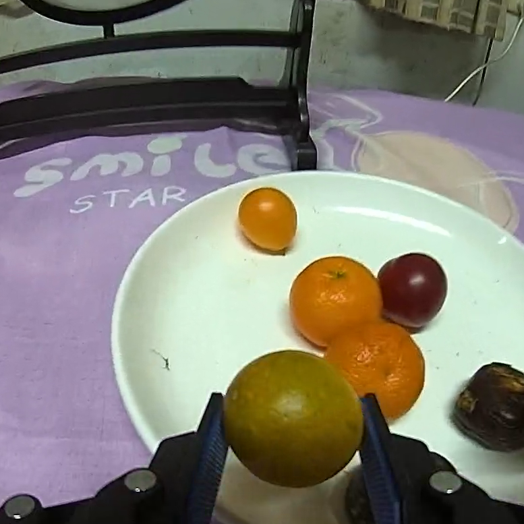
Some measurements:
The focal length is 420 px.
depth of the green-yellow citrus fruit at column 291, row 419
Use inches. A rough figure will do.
~4 inches.

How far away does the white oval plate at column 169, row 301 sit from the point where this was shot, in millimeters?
~205 millimeters.

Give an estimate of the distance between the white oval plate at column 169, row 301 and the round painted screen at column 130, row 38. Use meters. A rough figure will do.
~0.25 meters.

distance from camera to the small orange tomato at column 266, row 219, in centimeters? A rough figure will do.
~24 centimeters.

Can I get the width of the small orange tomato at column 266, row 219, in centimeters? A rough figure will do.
~4 centimeters.

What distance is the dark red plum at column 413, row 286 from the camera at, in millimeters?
~202 millimeters.

